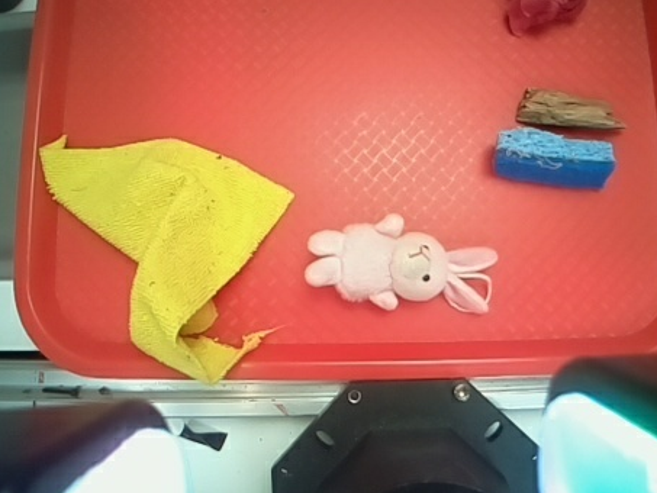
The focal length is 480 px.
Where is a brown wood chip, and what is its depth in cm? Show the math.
Location: (567, 108)
Edge pixels: (518, 105), (614, 115)
Size in the image = sqrt((614 - 518)**2 + (115 - 105)**2) = 97 px
Actual size ~ 6.0 cm
Distance from the camera = focal length * actual size / size in the image = 480 * 6.0 / 97 = 29.7 cm
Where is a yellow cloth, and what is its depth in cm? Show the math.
Location: (168, 231)
Edge pixels: (136, 343), (172, 139)
Size in the image = sqrt((172 - 136)**2 + (343 - 139)**2) = 207 px
Actual size ~ 11.9 cm
Distance from the camera = focal length * actual size / size in the image = 480 * 11.9 / 207 = 27.6 cm
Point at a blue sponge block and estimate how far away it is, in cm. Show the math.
Location: (553, 158)
Edge pixels: (494, 150), (614, 166)
Size in the image = sqrt((614 - 494)**2 + (166 - 150)**2) = 121 px
Actual size ~ 7.1 cm
Distance from the camera = focal length * actual size / size in the image = 480 * 7.1 / 121 = 28.2 cm
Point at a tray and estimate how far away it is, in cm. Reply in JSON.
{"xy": [366, 55], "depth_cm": 29.4}
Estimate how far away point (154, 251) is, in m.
0.260
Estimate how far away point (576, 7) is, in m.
0.293
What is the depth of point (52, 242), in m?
0.277
